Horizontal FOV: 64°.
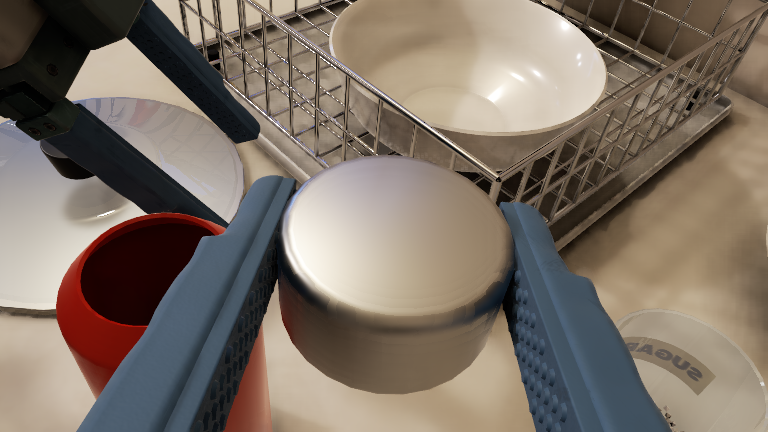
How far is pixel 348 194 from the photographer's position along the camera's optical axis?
0.147m

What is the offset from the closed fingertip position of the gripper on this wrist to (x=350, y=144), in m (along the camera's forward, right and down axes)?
(0.296, -0.029, -0.055)

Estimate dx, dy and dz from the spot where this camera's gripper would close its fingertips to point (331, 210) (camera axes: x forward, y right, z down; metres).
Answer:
(-0.026, -0.015, -0.002)

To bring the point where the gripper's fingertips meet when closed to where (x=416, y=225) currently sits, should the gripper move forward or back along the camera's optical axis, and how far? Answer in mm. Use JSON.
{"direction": "back", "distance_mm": 26}

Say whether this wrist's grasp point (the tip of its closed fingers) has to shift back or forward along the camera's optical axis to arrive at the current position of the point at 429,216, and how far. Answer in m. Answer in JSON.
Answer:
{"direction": "back", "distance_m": 0.024}

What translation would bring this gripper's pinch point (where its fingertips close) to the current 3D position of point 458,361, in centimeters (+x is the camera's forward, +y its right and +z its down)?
(-2.9, 1.4, 3.3)

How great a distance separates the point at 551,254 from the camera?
13.9 cm

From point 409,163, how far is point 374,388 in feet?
0.185

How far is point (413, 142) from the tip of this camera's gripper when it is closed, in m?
0.191

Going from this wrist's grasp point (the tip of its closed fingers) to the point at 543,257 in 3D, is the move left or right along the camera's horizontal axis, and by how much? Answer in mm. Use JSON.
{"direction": "right", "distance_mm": 32}

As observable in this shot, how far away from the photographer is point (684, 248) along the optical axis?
1.474 feet

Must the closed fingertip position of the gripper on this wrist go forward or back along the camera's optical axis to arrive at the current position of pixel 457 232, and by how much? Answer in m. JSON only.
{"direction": "back", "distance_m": 0.027}

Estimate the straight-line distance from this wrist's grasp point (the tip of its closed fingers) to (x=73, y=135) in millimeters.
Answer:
157

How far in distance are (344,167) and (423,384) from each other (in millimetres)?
56

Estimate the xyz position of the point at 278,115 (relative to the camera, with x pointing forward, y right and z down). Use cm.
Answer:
(48.4, -8.4, -8.0)

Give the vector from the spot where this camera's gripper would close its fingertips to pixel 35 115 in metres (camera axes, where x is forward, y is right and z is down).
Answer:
(0.074, -0.141, -0.040)

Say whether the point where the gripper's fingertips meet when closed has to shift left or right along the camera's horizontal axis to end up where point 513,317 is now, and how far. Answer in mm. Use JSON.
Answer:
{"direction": "right", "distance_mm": 26}

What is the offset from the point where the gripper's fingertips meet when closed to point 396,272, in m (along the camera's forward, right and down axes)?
(-0.037, 0.000, 0.012)

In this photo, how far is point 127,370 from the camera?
0.090m

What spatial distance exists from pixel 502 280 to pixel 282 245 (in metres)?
0.049
